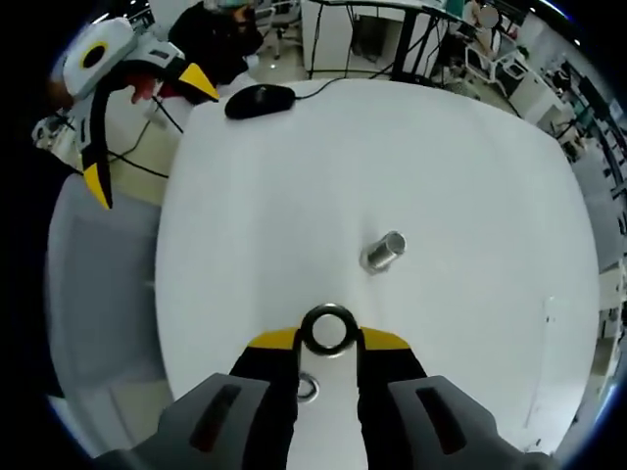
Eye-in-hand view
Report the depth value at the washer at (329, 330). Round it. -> 0.18 metres
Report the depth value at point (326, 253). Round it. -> 0.20 metres
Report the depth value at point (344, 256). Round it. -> 0.20 metres
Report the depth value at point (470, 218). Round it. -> 0.21 metres
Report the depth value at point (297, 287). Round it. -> 0.19 metres
